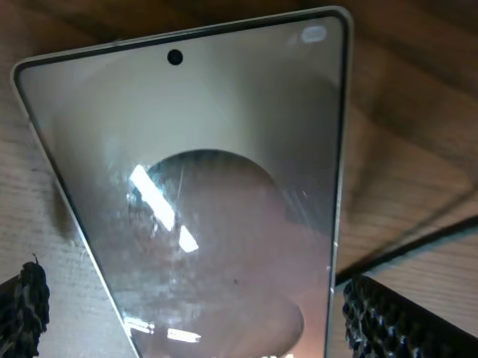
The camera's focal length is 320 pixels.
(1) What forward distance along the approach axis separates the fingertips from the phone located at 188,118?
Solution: 0.9 centimeters
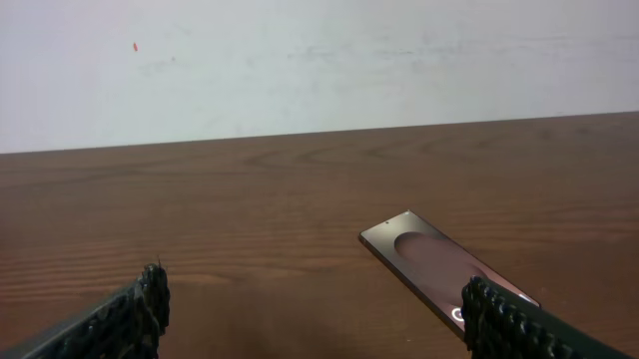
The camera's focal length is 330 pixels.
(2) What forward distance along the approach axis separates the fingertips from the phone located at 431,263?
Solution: 17.8 centimeters
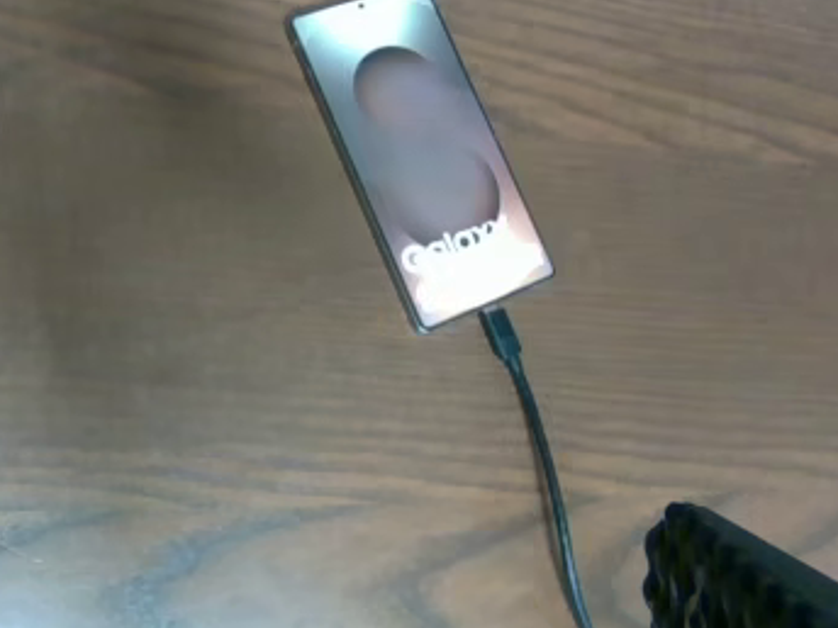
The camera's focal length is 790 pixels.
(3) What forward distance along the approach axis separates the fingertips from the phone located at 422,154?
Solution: 28.8 centimeters
